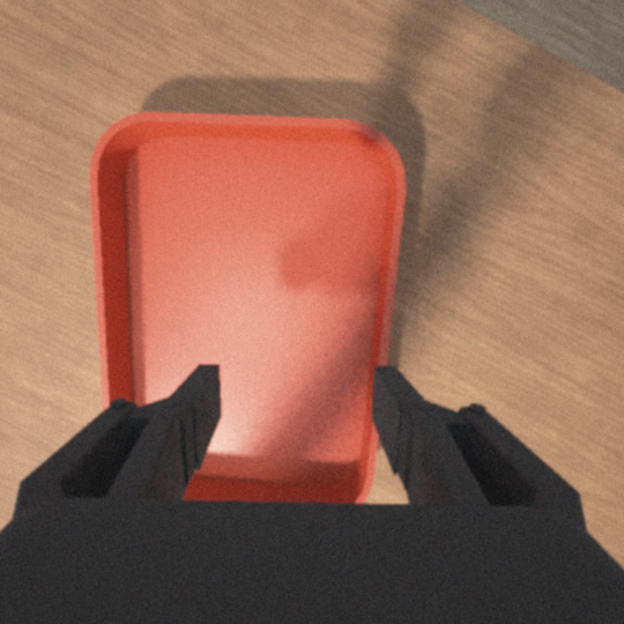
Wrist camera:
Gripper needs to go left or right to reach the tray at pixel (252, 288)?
left

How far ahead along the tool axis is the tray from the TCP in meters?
0.15

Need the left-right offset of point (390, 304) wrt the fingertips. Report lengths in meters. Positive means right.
0.07

